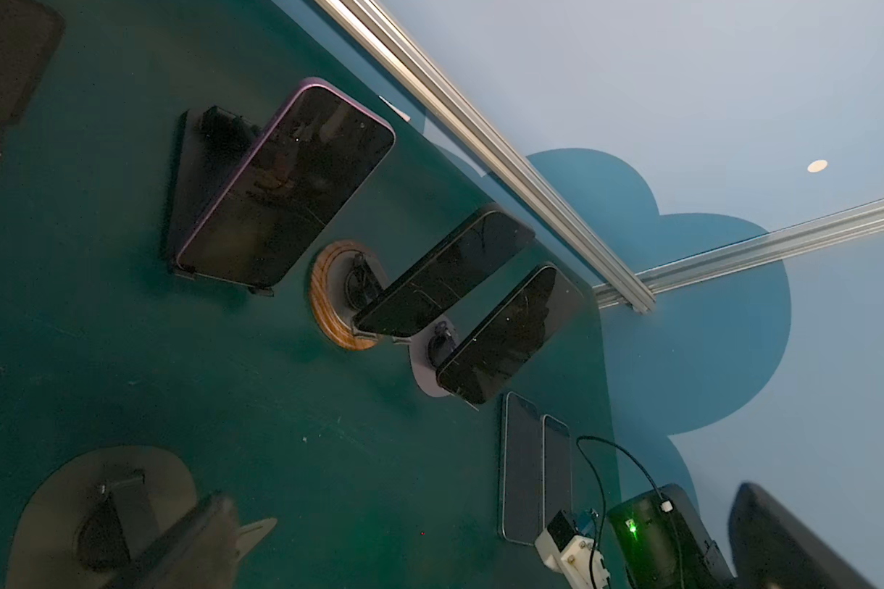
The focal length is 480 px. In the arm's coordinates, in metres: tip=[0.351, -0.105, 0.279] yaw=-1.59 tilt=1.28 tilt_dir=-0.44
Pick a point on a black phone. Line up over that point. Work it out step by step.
Black phone: pixel (491, 235)
Going straight down, the gripper lands at: (10, 564)
Gap right in the picture: about 0.156 m
Gap up in the picture: about 0.186 m
Picture right, in the arm's axes = (cos(yaw), sin(yaw)) = (cos(-1.59), sin(-1.59)) = (-0.019, -1.000)
Picture up, in the arm's axes = (-sin(yaw), cos(yaw)) = (1.000, -0.019)
Move = gap right * picture right + gap up * picture up = 0.156 * (-0.019, -1.000) + 0.186 * (1.000, -0.019) = (0.183, -0.160) m
Goal = tip + move = (0.351, -0.105) + (0.183, -0.160) = (0.534, -0.265) m
Length of the move = sqrt(0.183^2 + (-0.160)^2) = 0.243 m
Lined up to begin with (within 0.02 m)? 0.243 >= 0.02, so no
